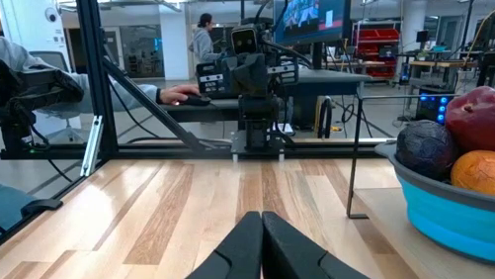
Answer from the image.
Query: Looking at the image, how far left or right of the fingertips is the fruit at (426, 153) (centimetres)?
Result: right 18.4
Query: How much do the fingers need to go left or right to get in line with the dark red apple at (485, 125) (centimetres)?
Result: right 23.1
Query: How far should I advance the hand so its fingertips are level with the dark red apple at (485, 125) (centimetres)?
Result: 20.3
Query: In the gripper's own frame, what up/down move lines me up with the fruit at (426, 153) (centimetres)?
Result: down 4.1
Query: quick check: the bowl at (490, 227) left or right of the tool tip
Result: right
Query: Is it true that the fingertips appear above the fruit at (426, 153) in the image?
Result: no
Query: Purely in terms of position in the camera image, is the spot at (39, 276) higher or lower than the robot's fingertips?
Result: lower
